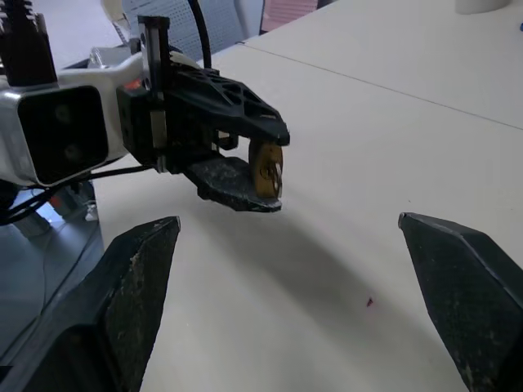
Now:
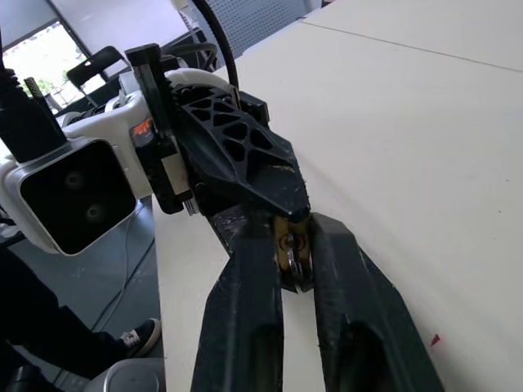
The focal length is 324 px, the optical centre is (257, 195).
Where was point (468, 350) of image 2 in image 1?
[395, 304]
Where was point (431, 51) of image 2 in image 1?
[357, 78]
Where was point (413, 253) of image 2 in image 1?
[350, 235]
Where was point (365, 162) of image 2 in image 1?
[306, 164]
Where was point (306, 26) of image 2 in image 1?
[248, 49]
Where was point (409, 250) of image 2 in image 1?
[346, 232]
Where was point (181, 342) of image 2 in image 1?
hidden
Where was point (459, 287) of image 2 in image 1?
[387, 258]
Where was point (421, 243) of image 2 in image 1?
[355, 227]
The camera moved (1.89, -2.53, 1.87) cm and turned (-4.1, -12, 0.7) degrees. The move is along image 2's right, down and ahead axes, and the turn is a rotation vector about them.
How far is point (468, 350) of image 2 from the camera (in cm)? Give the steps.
Same point in image 1: (395, 304)
Lens distortion: small
Corrected for the turn = (395, 304) rotated by (4.1, 12, -0.7) degrees = (481, 288)
Shift in y = 288 − 350 = -62 px
Pixels from centre = 288 − 195 = 93 px
Depth = (focal length × move down − pixels from centre × move ahead) ÷ shift = (324 × (-2.53) − 93 × 1.87) ÷ (-62) = (-819.72 − 173.91) ÷ (-62) = -993.63 ÷ (-62) = 16.0 cm
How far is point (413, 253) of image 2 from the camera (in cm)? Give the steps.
Same point in image 1: (350, 235)
Lens distortion: small
Corrected for the turn = (350, 235) rotated by (4.1, 12, -0.7) degrees = (429, 212)
Shift in y = 212 − 253 = -41 px
Pixels from centre = 212 − 195 = 17 px
Depth = (focal length × move down − pixels from centre × move ahead) ÷ shift = (324 × (-2.53) − 17 × 1.87) ÷ (-41) = (-819.72 − 31.79) ÷ (-41) = -851.51 ÷ (-41) = 20.8 cm
